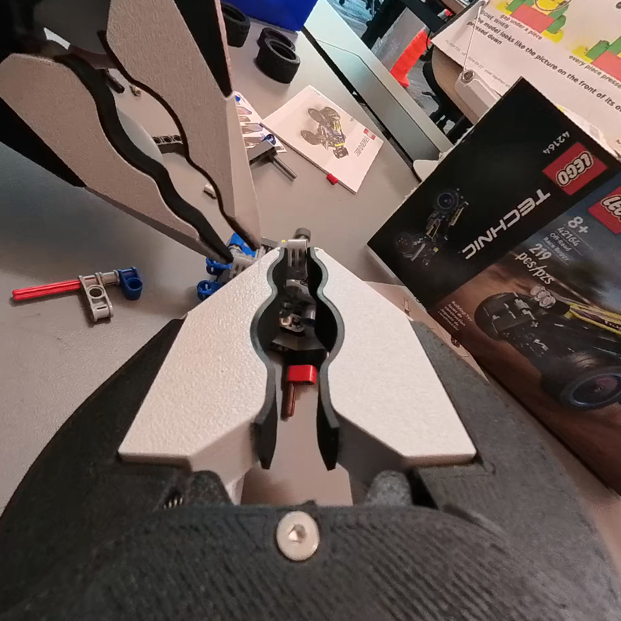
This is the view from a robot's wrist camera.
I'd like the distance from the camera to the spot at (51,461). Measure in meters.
0.063 m

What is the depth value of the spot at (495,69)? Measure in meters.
0.315 m

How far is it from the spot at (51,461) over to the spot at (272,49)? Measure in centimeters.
40.8 cm

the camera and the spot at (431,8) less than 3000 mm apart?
yes

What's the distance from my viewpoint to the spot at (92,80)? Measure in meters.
0.114 m

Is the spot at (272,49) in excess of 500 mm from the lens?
no

